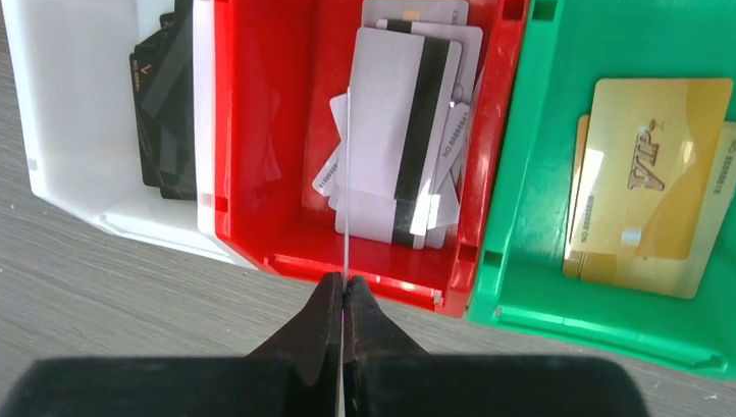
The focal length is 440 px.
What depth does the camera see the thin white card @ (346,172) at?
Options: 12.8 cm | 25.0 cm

25.0 cm

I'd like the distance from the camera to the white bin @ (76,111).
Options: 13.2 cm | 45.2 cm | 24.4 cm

24.4 cm

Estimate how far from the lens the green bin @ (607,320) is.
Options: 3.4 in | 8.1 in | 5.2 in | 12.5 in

8.1 in

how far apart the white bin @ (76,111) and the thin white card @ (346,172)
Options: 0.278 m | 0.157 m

0.157 m

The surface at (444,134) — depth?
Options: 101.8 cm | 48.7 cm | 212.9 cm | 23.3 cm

23.3 cm

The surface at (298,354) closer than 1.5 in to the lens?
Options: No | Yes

No

